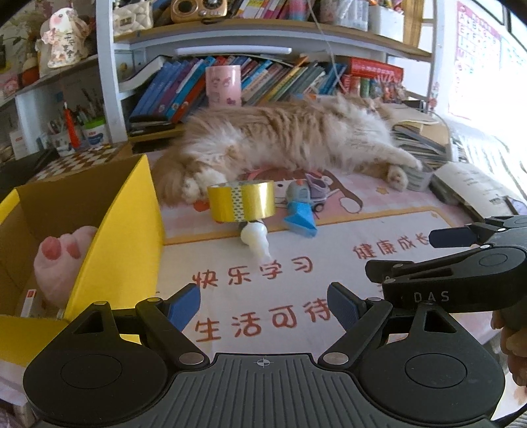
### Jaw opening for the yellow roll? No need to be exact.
Roughly 5 centimetres.

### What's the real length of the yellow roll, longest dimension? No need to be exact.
Roughly 8 centimetres.

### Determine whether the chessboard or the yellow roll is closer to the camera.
The yellow roll.

